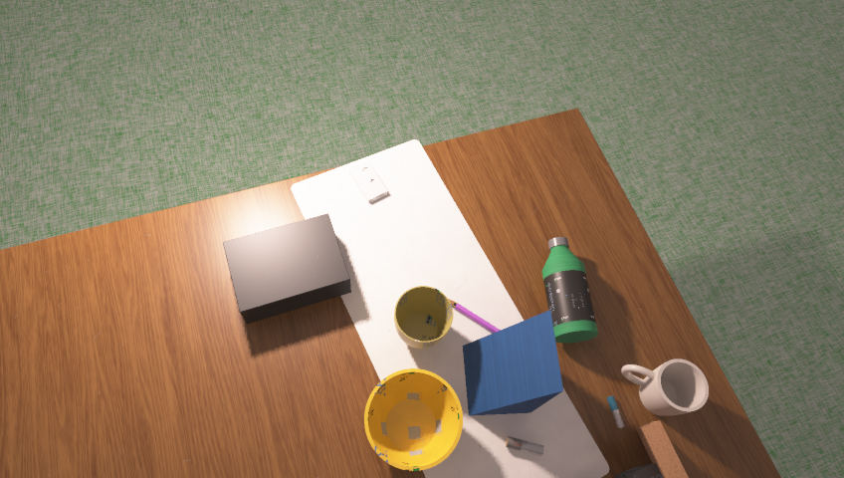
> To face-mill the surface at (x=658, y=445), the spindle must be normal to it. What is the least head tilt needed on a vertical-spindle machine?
23°.
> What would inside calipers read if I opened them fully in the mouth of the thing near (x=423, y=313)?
7.6 centimeters.
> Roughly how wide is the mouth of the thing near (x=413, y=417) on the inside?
11.6 centimeters.
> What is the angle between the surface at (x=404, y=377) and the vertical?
19°.
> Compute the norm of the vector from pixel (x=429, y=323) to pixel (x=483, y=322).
7.9 centimeters.
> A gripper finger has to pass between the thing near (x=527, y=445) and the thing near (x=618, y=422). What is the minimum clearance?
11.1 centimeters.
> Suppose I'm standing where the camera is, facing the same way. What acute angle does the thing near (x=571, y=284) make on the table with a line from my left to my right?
86°.
